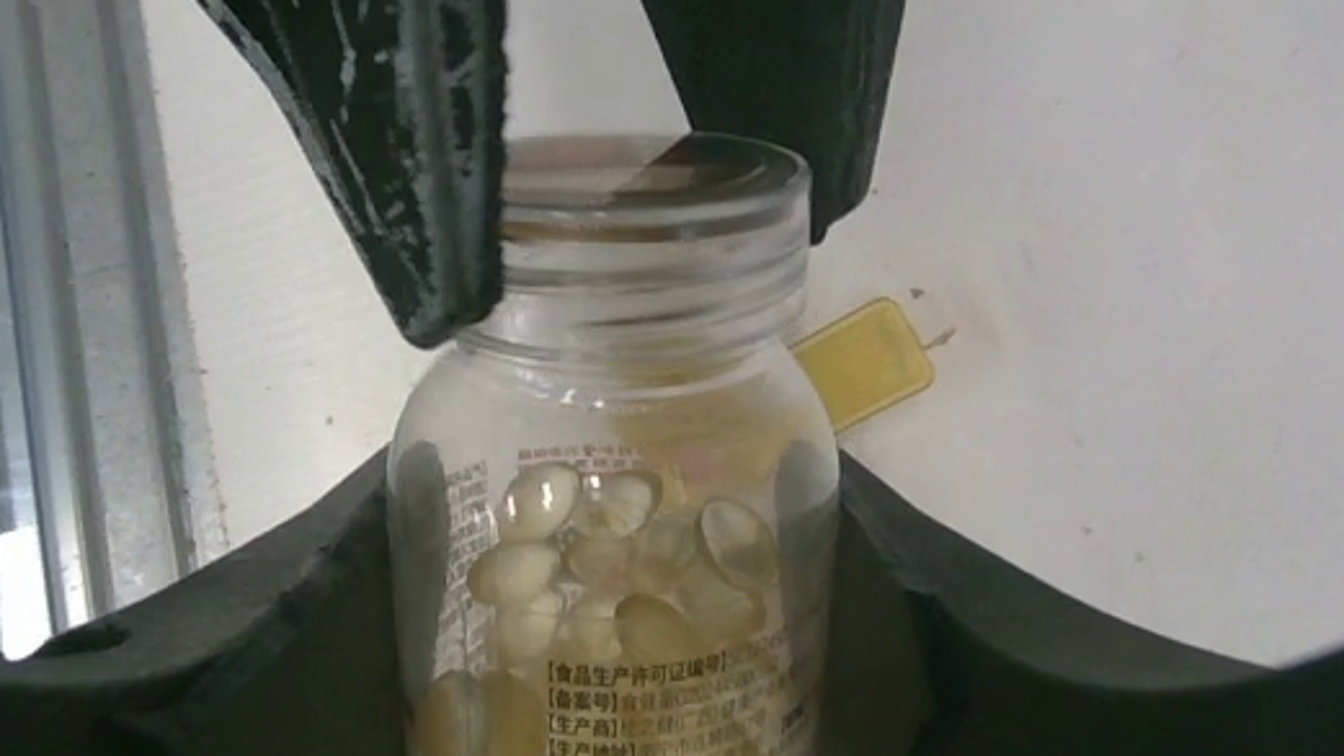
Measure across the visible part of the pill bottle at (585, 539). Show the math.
Real size ≈ 4.7 cm
Opposite edges: (390, 539), (834, 539)
Apparent size = 834 - 390 = 444 px
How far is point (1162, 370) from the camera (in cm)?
30.3
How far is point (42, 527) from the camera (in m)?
0.327
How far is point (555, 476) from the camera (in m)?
0.095
